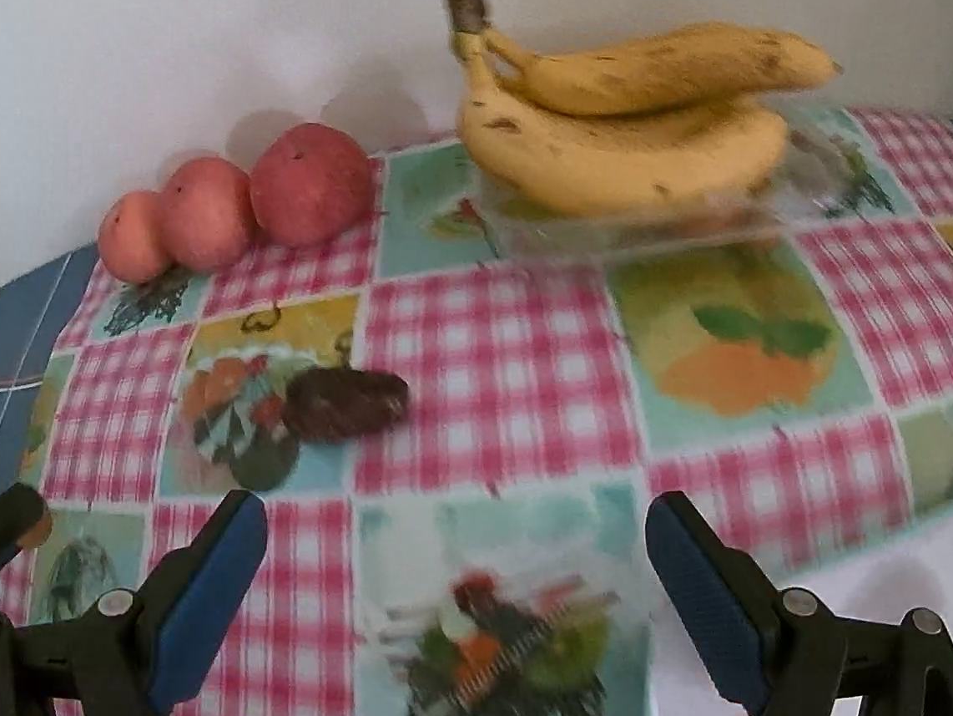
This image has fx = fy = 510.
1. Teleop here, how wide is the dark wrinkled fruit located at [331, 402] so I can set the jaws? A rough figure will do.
3 cm or so.
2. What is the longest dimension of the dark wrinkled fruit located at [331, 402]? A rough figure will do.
I'd put the dark wrinkled fruit located at [331, 402] at 5 cm.
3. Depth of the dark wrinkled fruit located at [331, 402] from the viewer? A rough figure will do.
Approximately 21 cm.
